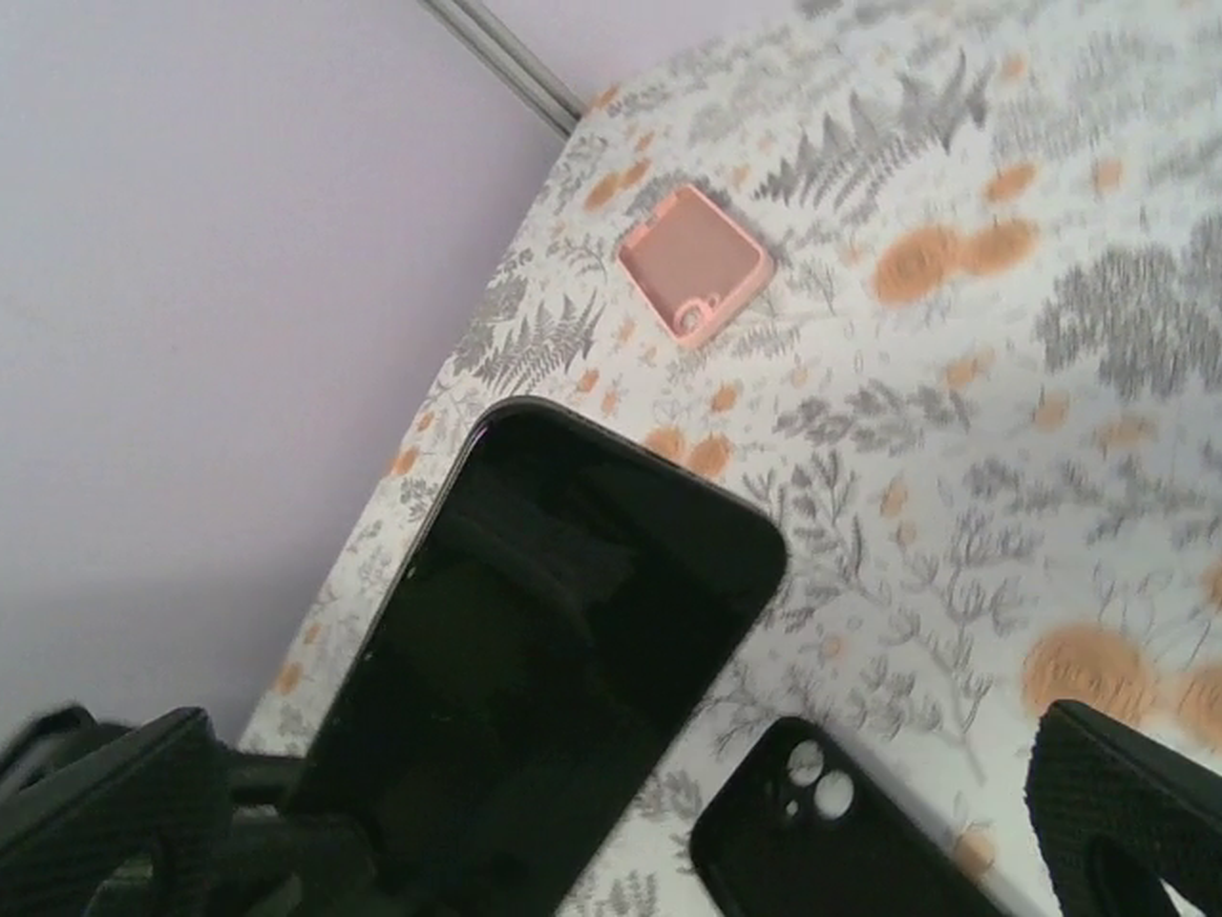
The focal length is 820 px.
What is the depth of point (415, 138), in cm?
78.4
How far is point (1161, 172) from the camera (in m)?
0.331
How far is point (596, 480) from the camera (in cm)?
15.8
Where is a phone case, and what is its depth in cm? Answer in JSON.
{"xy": [695, 262], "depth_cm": 53.6}
